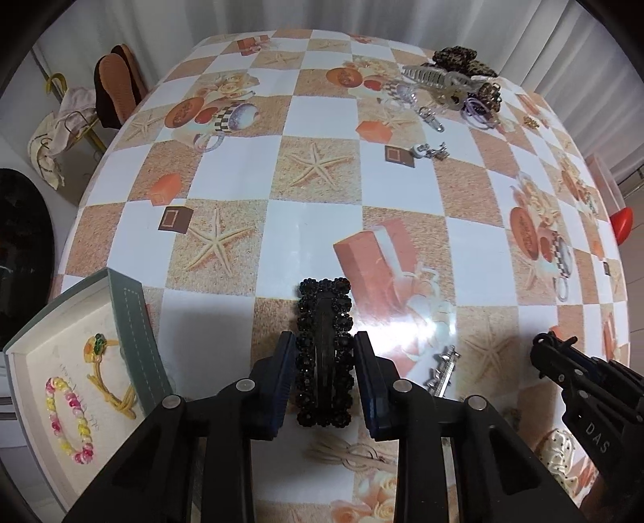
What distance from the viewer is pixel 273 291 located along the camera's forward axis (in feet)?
0.462

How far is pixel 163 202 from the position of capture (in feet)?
0.495

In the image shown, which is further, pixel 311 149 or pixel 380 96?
pixel 380 96

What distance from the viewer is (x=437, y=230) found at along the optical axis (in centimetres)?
16.0

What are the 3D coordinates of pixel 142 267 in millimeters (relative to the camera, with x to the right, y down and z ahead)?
(-125, -5, 137)

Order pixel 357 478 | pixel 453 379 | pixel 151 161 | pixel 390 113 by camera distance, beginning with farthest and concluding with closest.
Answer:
pixel 390 113 → pixel 151 161 → pixel 453 379 → pixel 357 478

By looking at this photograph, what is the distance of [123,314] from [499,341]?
242 mm

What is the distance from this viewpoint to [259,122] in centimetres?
18.0

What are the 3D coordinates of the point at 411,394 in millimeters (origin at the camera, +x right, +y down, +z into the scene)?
(27, 38, 68)

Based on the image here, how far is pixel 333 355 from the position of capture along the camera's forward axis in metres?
0.116

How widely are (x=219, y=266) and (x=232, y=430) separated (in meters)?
0.109

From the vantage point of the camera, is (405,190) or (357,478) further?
(405,190)

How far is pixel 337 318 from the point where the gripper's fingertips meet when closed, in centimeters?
1.5

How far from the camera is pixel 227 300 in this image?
0.450 feet

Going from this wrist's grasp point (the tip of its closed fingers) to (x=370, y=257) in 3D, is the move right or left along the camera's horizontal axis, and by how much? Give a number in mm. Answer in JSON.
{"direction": "right", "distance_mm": 29}

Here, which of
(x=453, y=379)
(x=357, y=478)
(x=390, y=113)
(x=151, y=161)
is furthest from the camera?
(x=390, y=113)

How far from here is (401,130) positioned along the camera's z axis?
188 millimetres

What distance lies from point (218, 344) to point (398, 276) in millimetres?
114

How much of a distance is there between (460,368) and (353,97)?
25.1 centimetres

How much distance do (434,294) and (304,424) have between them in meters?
0.108

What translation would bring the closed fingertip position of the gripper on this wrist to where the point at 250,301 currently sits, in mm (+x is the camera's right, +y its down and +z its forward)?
(-43, -19, 8)

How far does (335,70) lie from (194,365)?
1.037ft

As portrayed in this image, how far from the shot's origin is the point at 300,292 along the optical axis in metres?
0.142

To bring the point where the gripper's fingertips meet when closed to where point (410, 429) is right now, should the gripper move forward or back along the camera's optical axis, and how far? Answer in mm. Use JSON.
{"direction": "back", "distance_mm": 77}

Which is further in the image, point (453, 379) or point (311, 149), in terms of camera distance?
point (311, 149)

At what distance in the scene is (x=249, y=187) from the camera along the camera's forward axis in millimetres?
159

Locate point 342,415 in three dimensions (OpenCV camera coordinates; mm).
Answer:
(9, 68, 106)
